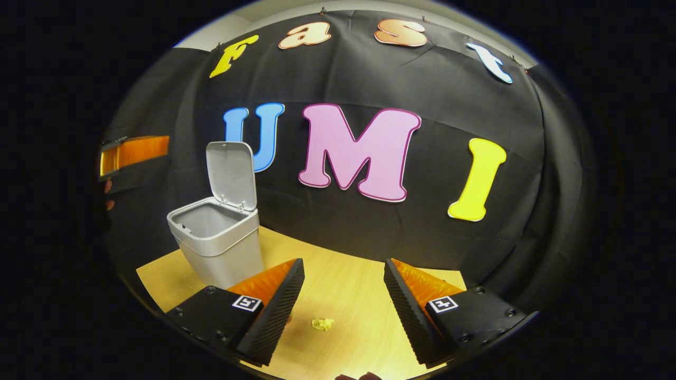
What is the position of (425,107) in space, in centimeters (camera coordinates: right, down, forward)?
(23.5, -27.6, 36.7)

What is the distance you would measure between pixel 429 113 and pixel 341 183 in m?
0.36

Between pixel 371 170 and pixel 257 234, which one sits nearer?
pixel 257 234

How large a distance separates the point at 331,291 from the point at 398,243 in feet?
0.95

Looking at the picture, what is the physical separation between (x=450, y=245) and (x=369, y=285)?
0.33 meters

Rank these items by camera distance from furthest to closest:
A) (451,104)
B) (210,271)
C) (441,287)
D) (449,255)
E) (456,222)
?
(449,255)
(456,222)
(451,104)
(210,271)
(441,287)

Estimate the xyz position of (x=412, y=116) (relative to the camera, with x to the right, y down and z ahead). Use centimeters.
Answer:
(19.6, -24.4, 38.7)

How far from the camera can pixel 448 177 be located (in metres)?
0.41

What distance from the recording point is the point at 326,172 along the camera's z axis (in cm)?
52.8

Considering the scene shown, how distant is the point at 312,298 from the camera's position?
1.307ft

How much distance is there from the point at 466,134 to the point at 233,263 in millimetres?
703

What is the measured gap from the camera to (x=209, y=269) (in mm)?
253

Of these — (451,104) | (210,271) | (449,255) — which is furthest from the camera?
(449,255)

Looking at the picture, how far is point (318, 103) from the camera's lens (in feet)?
1.49

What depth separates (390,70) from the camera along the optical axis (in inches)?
14.07

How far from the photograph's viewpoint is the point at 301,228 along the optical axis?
0.66m

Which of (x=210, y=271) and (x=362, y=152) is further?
(x=362, y=152)

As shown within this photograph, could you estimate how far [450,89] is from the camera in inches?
12.60

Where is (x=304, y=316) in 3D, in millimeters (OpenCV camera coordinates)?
(-92, 360, 323)

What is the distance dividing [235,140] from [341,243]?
0.64 metres

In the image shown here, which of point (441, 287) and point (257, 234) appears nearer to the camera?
point (441, 287)

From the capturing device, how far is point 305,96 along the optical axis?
45.8 centimetres

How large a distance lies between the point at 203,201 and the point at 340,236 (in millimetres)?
495
